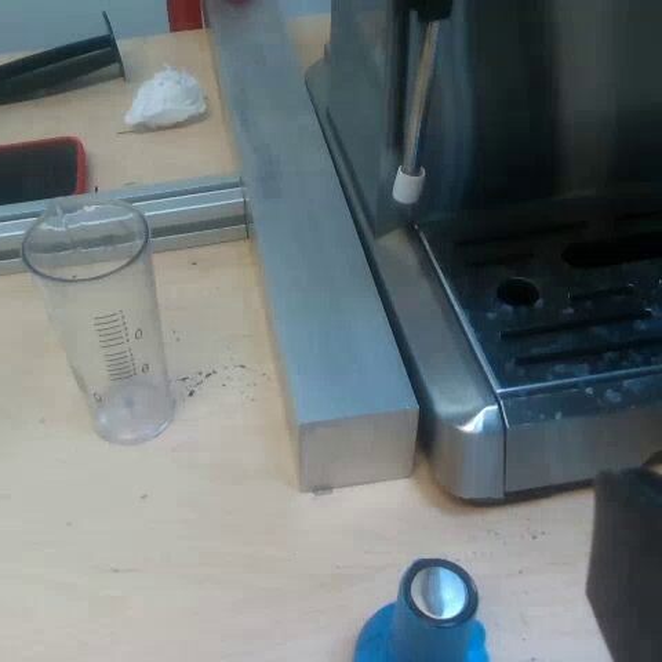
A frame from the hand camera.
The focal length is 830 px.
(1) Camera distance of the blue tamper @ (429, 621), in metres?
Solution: The blue tamper @ (429, 621) sits about 0.273 m away.
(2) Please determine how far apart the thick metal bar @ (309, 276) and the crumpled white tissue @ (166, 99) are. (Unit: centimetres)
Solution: They're about 24.2 cm apart.
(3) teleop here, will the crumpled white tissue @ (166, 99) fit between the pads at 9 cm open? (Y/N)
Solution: Y.
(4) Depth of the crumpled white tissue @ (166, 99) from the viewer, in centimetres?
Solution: Maybe 58.4 cm.
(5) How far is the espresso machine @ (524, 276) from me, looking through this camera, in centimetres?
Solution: Roughly 38.6 cm from the viewpoint.
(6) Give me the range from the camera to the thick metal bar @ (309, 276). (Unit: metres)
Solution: Looks like 0.405 m.
